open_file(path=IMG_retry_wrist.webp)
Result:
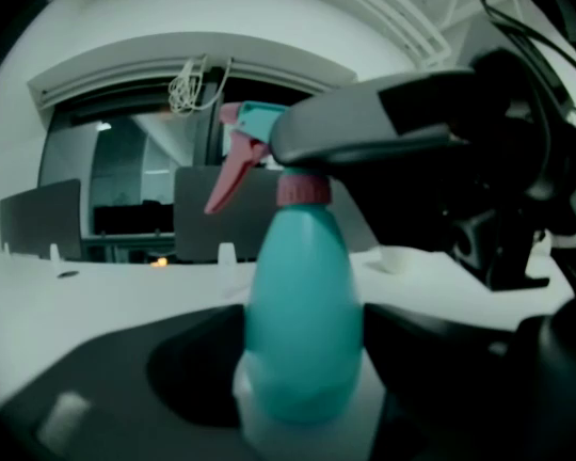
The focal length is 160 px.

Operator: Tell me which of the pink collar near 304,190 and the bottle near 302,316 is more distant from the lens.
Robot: the pink collar
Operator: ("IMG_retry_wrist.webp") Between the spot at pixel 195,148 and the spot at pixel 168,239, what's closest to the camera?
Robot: the spot at pixel 195,148
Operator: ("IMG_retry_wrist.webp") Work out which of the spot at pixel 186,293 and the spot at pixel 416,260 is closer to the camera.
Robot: the spot at pixel 186,293
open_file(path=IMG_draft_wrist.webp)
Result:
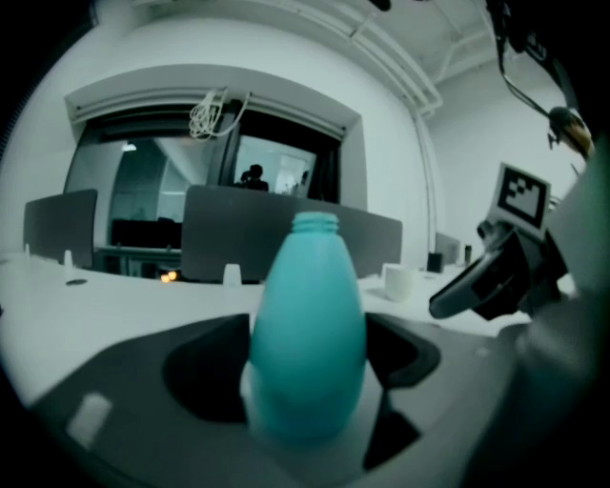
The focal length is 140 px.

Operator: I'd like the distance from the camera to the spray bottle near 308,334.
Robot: 0.053 meters
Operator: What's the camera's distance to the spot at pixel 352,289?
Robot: 0.065 meters
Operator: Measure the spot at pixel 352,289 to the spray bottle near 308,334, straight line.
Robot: 0.029 meters
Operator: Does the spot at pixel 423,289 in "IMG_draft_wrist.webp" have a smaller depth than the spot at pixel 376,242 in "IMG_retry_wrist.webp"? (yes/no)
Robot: yes
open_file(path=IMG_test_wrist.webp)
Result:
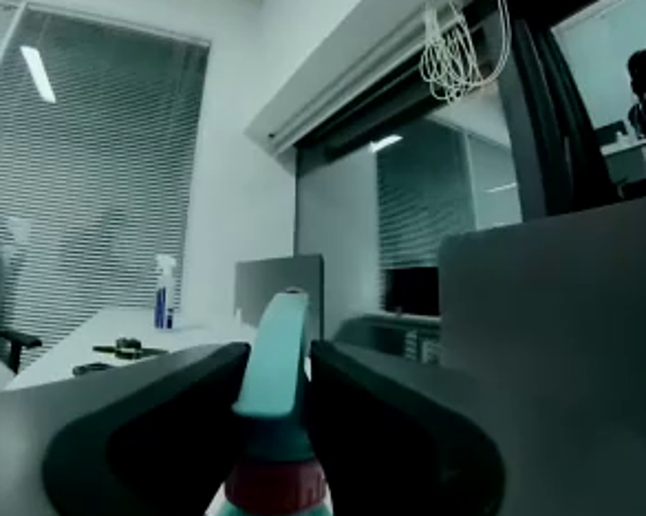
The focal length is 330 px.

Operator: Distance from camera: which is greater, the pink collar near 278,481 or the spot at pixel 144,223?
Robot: the spot at pixel 144,223
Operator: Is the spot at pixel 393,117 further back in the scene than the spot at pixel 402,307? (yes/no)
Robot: no
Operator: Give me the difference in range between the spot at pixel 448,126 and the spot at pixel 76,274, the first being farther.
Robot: 0.371 meters
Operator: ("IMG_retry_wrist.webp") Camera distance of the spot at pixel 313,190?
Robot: 0.079 meters
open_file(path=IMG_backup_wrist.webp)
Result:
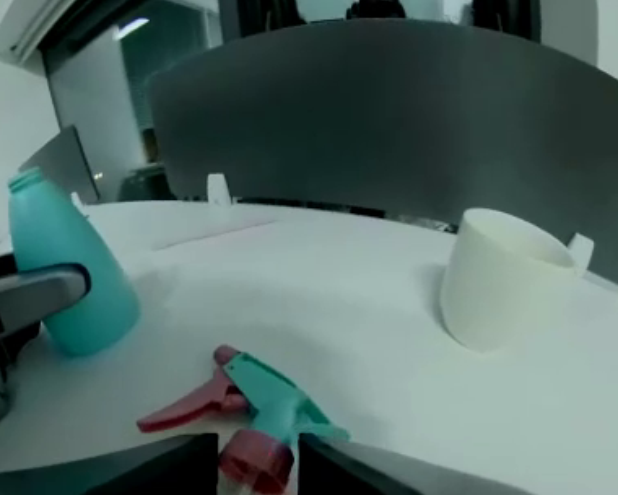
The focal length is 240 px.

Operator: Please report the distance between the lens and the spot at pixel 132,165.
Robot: 1.533 meters
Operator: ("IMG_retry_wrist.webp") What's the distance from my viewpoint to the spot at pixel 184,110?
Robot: 0.618 meters
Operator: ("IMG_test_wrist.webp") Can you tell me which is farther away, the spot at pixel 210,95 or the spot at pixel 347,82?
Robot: the spot at pixel 210,95
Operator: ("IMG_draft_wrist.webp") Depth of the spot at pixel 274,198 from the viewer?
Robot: 0.363 meters
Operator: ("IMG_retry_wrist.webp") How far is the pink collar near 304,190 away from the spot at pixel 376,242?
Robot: 0.545 meters
